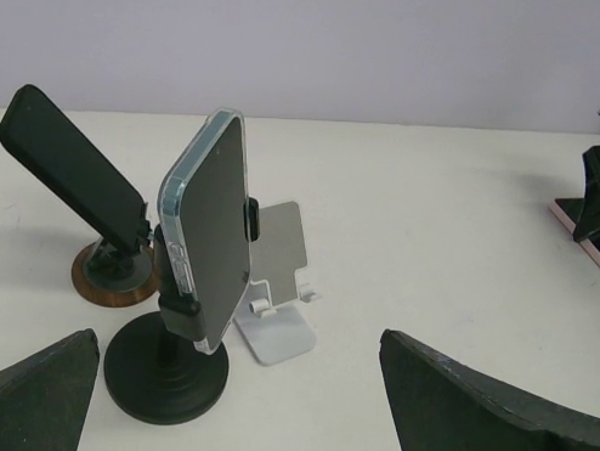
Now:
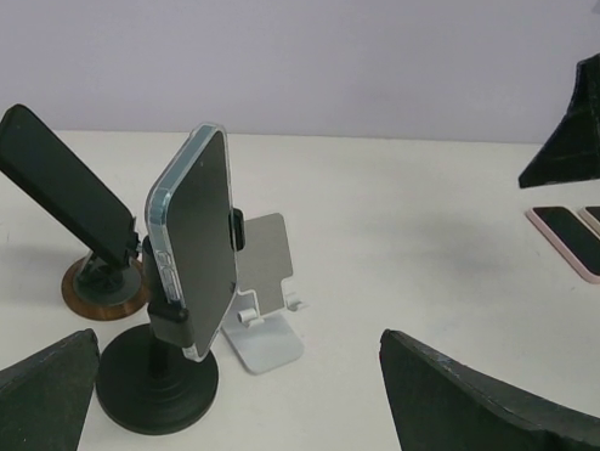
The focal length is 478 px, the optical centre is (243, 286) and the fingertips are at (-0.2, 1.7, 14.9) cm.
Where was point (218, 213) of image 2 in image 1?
[233, 203]
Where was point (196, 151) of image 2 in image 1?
[212, 138]
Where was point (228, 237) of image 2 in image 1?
[243, 227]
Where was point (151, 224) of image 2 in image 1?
[163, 215]
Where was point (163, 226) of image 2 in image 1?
[176, 218]
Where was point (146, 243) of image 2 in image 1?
[158, 232]
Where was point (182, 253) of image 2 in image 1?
[195, 244]
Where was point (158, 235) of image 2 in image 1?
[171, 226]
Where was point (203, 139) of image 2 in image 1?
[220, 125]
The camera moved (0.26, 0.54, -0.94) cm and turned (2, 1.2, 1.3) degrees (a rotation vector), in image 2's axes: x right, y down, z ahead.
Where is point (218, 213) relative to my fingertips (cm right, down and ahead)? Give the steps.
Same point in image 1: (233, 203)
Lens distortion: small
Without the rotation = (233, 203) rotated by (-2, -1.2, -1.3) degrees = (221, 220)
Parallax in y = 220 - 213 = 7 px, too small to triangulate
Depth by eye ≈ 28.3 cm
Right of the camera = (x - centre x) * depth / focal length = (218 - 243) * 28.3 / 478 = -1.5 cm
Down from the camera = (y - centre y) * depth / focal length = (213 - 286) * 28.3 / 478 = -4.3 cm
Offset = (right, down, depth) - fingertips = (-1.5, -4.3, 28.3) - (-0.2, 1.7, 14.9) = (-1.3, -6.0, 13.4) cm
Would the fingertips close on that exact spot? no
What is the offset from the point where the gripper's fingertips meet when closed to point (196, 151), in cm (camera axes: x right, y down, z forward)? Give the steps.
Same point in image 1: (212, 138)
Lens distortion: small
Without the rotation = (212, 138) rotated by (-2, -1.2, -1.3) degrees = (199, 157)
Parallax in y = 157 - 151 = 6 px, too small to triangulate
Depth by eye ≈ 23.1 cm
Right of the camera = (x - centre x) * depth / focal length = (196 - 243) * 23.1 / 478 = -2.3 cm
Down from the camera = (y - centre y) * depth / focal length = (151 - 286) * 23.1 / 478 = -6.5 cm
Offset = (right, down, depth) - fingertips = (-2.3, -6.5, 23.1) - (-0.2, 1.7, 14.9) = (-2.1, -8.2, 8.2) cm
Would the fingertips close on that exact spot? no
